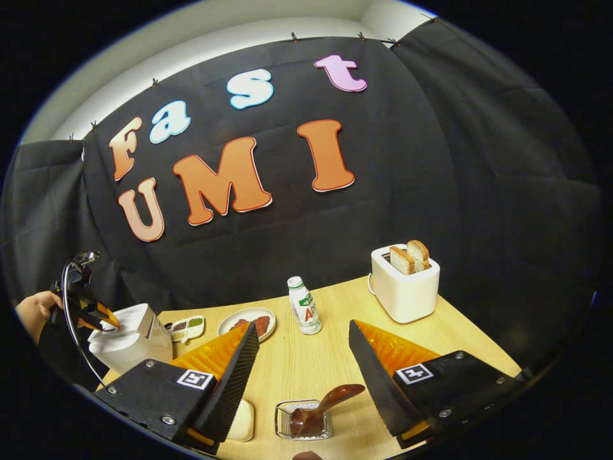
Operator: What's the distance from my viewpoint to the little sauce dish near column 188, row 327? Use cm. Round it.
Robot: 59
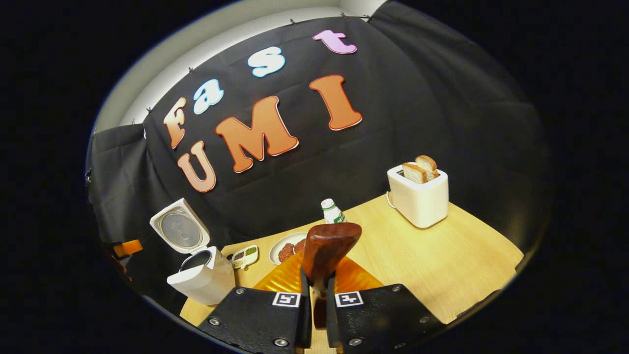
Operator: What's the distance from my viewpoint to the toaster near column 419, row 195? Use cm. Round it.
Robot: 31
